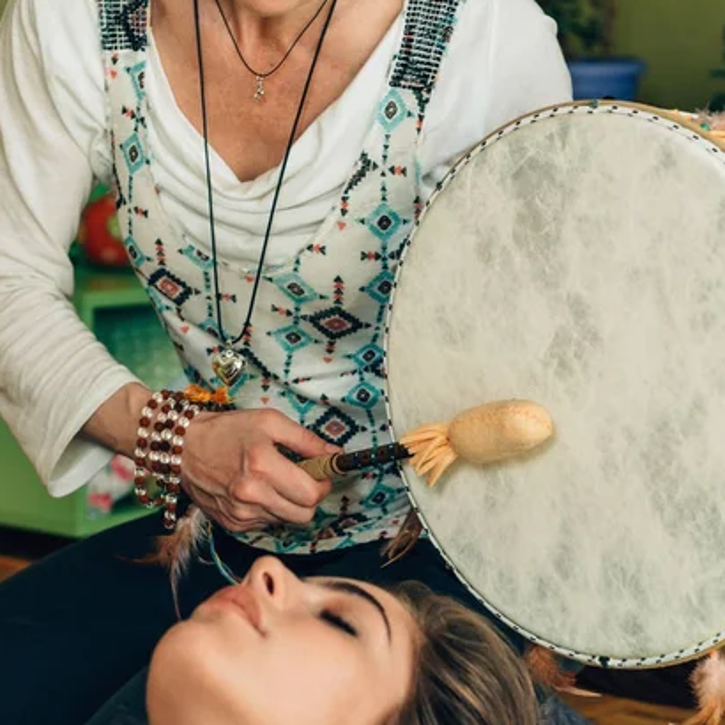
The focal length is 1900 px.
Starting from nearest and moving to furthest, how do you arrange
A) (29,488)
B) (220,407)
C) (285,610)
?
(285,610) < (220,407) < (29,488)

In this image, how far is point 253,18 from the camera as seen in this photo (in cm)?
197

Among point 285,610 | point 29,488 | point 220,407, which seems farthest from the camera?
point 29,488

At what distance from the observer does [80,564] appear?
79.2 inches

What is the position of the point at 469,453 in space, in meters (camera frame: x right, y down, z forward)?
(0.09, 0.08, 1.66)

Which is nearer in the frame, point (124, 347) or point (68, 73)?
point (68, 73)

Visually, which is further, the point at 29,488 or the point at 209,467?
the point at 29,488

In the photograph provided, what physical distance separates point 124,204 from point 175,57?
0.16 m

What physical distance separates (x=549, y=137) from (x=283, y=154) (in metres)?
0.39

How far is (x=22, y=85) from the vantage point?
198cm

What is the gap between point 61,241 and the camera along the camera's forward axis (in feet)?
6.59

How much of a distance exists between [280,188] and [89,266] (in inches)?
78.4

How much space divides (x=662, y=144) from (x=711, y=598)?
0.37 metres

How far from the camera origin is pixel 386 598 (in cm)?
157

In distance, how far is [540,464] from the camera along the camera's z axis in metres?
1.63

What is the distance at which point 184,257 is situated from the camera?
198 centimetres

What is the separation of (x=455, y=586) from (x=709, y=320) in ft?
1.50

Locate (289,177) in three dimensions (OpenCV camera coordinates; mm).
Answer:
(-73, -185, 1903)

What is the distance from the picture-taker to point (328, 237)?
1.91m

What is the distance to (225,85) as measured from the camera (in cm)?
197

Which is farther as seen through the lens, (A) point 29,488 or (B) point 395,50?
(A) point 29,488

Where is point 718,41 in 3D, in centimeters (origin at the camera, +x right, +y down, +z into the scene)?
(90, -81, 477)

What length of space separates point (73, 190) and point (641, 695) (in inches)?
48.6
